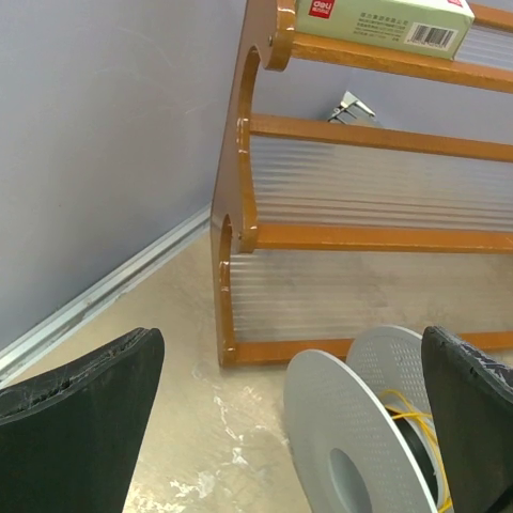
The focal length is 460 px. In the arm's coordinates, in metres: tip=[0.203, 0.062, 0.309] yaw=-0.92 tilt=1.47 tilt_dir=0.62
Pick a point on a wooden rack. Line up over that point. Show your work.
Wooden rack: at (453, 154)
Spot straight below the gripper: (205, 495)
Offset right in the image ~ 0.198 m
Offset up in the image ~ 0.304 m
Image right, in the arm's axes = (cos(yaw), sin(yaw)) = (cos(-0.92), sin(-0.92)) = (0.606, -0.796)
Image up, in the arm's axes = (-sin(yaw), cos(yaw)) = (0.796, 0.606)
Move = offset right * image right + offset up * image up = 0.198 * (0.606, -0.796) + 0.304 * (0.796, 0.606) = (0.362, 0.027) m
Goal = tip + move = (0.203, 0.062) + (0.362, 0.027) = (0.565, 0.089) m
Length of the move = sqrt(0.362**2 + 0.027**2) = 0.363 m
Lined up before the move (within 0.02 m)? 0.363 >= 0.02, so no
